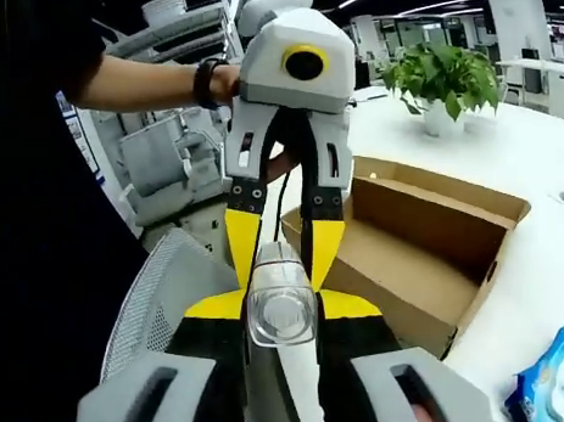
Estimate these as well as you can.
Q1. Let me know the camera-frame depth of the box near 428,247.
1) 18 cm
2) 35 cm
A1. 2) 35 cm

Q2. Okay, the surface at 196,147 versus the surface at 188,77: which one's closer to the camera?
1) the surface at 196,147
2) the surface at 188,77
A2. 2) the surface at 188,77

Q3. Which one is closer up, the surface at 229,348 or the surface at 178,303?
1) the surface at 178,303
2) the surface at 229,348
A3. 2) the surface at 229,348

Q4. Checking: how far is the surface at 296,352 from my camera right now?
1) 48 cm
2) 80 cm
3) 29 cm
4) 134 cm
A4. 3) 29 cm

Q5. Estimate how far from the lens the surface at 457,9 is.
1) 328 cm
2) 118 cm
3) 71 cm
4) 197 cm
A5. 1) 328 cm

